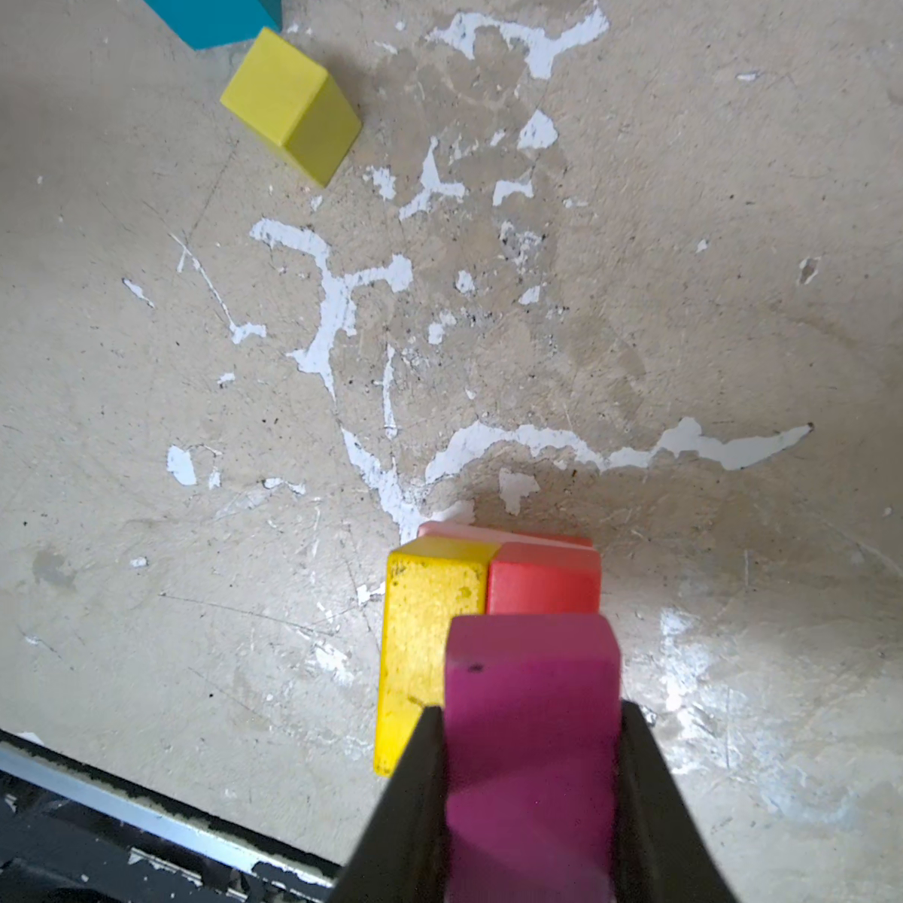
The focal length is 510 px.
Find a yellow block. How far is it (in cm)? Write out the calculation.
Position in the image: (282, 95)
Edge pixels: (267, 144), (323, 68)
Size in pixels = √((323 - 267)² + (144 - 68)²) = 94 px
Real size ≈ 3.1 cm
Depth = focal length × real size / size in pixels = 510 × 3.1 / 94 = 16.8 cm
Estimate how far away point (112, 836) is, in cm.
21.6
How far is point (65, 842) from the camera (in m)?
0.216
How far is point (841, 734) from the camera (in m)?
0.179
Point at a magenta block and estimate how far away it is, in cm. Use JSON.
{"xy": [533, 669], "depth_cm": 8.5}
